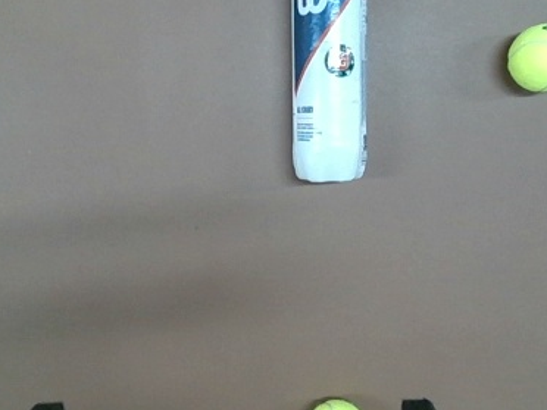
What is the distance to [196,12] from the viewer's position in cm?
59.6

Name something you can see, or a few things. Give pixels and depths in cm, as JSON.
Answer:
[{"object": "tennis can", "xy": [328, 68], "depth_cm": 53.7}]

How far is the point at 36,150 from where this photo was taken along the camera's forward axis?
2.031 feet

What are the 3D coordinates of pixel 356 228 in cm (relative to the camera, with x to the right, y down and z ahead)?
(9.2, 2.6, 63.2)

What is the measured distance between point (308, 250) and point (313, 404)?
0.608 feet

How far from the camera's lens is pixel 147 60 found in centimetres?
60.4

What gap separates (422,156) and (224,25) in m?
0.26

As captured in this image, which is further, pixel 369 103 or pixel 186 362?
pixel 186 362

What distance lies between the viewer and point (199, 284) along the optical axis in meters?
0.64

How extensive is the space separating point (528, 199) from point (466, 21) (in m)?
0.20

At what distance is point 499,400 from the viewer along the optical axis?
0.66m

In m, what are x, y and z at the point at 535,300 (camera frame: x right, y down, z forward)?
(0.298, 0.108, 0.644)

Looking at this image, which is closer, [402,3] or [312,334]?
[402,3]

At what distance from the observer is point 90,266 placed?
2.098 feet

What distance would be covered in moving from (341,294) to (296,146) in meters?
0.18

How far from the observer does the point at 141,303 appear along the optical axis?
0.65 meters

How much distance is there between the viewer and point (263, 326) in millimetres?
650
